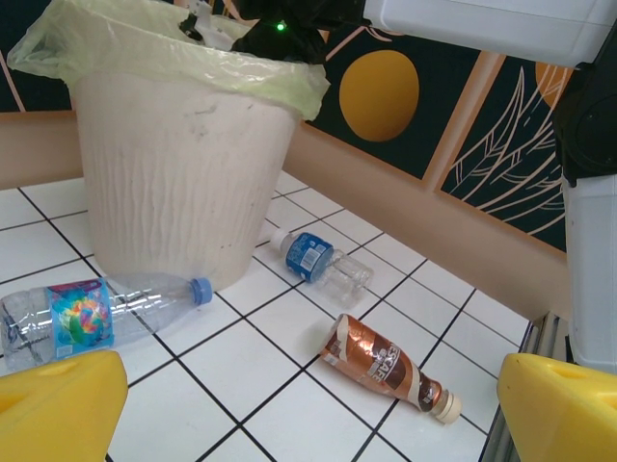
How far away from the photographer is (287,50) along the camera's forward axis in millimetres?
367

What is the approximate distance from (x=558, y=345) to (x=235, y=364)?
1.721 ft

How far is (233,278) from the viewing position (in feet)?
1.686

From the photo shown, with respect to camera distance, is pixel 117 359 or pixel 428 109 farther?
pixel 428 109

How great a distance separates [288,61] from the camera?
1.215 ft

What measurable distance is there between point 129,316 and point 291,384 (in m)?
0.184

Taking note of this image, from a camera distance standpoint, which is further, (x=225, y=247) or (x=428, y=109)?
(x=428, y=109)

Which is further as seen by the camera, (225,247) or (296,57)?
(225,247)

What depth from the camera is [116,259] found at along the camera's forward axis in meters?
0.452

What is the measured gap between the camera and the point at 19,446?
62mm

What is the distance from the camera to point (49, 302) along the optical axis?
335mm

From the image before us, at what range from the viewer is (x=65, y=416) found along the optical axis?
7.2 centimetres

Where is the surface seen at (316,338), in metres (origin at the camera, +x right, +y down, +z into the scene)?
(0.013, 0.134, 0.484)

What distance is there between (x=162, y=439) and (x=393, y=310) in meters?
0.358

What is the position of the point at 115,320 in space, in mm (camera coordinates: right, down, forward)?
(-183, 83, 362)

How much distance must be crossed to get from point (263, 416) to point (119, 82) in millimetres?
338

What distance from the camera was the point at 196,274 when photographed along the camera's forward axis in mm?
461

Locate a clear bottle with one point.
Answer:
(88, 319)
